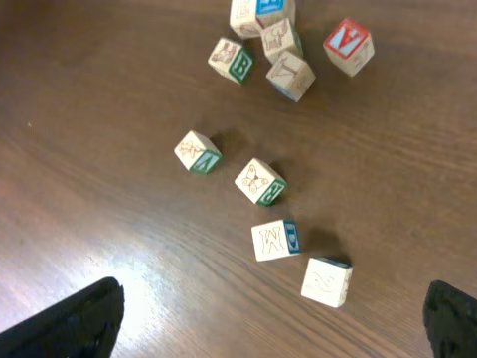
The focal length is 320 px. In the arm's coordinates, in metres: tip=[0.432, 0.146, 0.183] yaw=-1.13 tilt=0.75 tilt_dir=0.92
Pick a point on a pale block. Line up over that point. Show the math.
Pale block: pixel (327, 277)
Spot straight below the gripper: (364, 266)
Offset right in the picture ≈ -0.025 m
Offset up in the picture ≈ -0.008 m
Picture right, in the arm's axes = (cos(yaw), sin(yaw)) = (cos(-1.13), sin(-1.13)) = (0.427, -0.904)
Picture up, in the arm's axes = (-sin(yaw), cos(yaw)) = (0.904, 0.427)
Move = offset right · picture right + offset up · picture up = -0.025 · (0.427, -0.904) + (-0.008) · (0.904, 0.427) = (-0.018, 0.019) m
New position = tip + move = (0.432, 0.146) + (-0.018, 0.019) = (0.414, 0.165) m
Distance to move = √((-0.018)² + 0.019²) = 0.026 m
Already lined up (within 0.02 m)? 0.026 ≥ 0.02, so no
